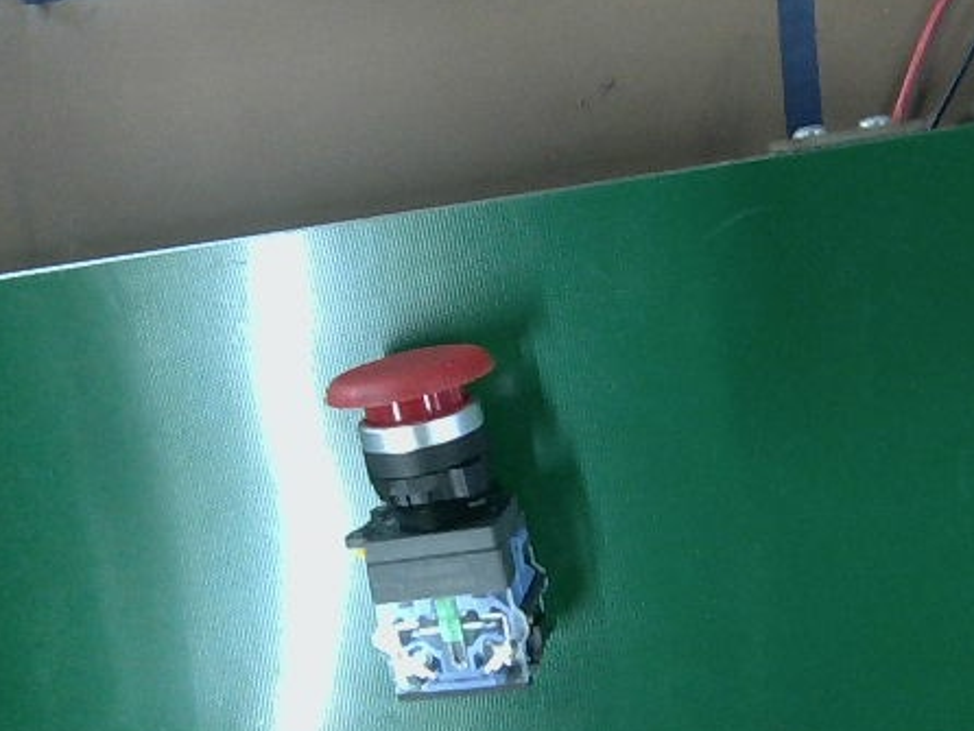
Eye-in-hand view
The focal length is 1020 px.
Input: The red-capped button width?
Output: 0.017 m
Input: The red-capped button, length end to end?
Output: 0.038 m
